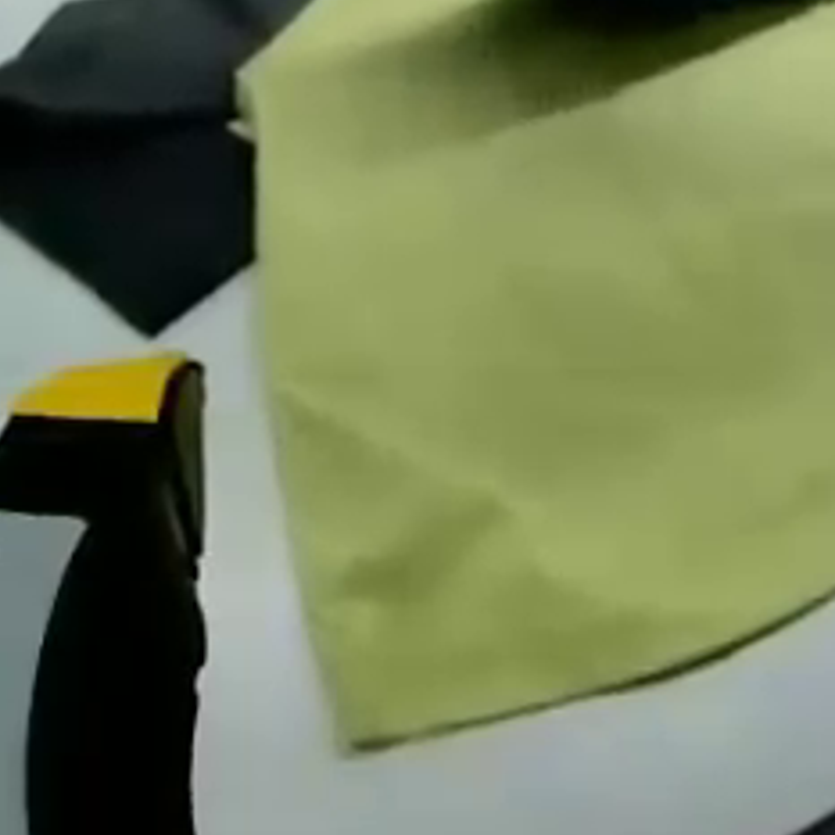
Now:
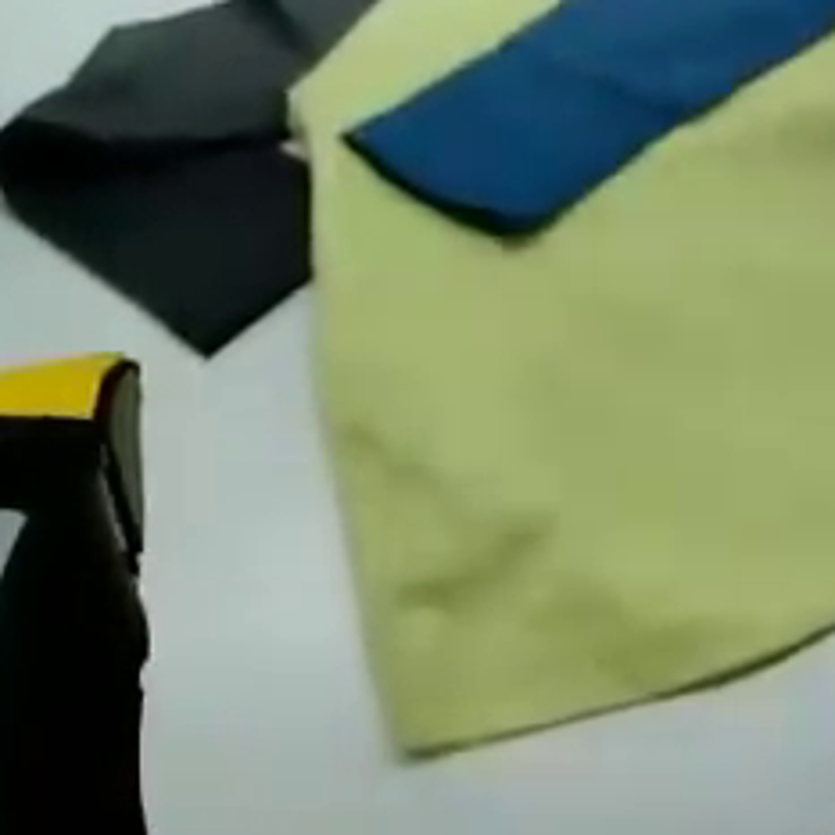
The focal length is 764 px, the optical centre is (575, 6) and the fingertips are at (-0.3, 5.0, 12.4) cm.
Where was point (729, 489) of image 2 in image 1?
[672, 481]
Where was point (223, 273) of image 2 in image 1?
[168, 253]
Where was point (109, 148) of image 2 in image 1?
[57, 124]
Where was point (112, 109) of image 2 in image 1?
[62, 85]
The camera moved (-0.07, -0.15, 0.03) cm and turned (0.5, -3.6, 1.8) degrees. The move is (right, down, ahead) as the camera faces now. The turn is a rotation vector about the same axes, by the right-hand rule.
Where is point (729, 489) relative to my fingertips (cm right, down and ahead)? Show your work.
In image 1: (672, 481)
Lens distortion: too large to triangulate
Depth ≈ 16.3 cm
Right of the camera ≈ 3.9 cm
Down from the camera ≈ 12.3 cm
Offset = (right, down, depth) - fingertips = (3.9, 12.3, 16.3) - (-0.3, 5.0, 12.4) = (4.2, 7.3, 3.9) cm
Would the fingertips close on that exact spot? no
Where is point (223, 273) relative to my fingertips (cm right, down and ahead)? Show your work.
In image 1: (168, 253)
Lens distortion: too large to triangulate
Depth ≈ 22.9 cm
Right of the camera ≈ -12.0 cm
Down from the camera ≈ 9.1 cm
Offset = (right, down, depth) - fingertips = (-12.0, 9.1, 22.9) - (-0.3, 5.0, 12.4) = (-11.7, 4.1, 10.5) cm
Would the fingertips close on that exact spot? no
